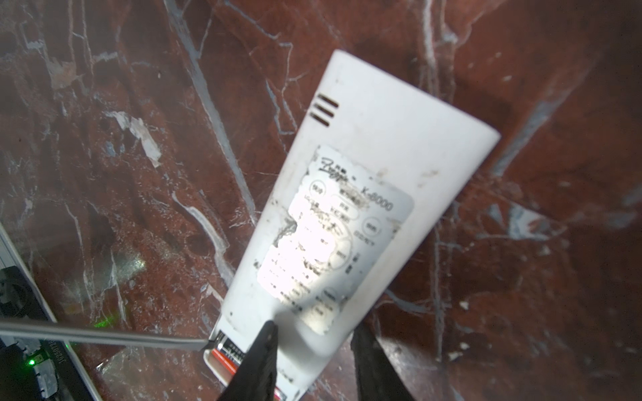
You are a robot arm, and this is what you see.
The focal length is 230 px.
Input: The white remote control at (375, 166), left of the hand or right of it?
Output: Right.
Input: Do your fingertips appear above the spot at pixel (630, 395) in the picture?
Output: Yes.
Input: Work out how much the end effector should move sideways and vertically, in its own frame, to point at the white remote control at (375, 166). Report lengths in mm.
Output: Right 21 mm and up 65 mm.
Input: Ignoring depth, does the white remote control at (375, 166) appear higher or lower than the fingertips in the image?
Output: Higher.
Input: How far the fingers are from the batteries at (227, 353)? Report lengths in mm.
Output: About 48 mm.
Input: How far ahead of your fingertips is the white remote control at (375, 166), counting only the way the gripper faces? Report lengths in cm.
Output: About 0.6 cm.
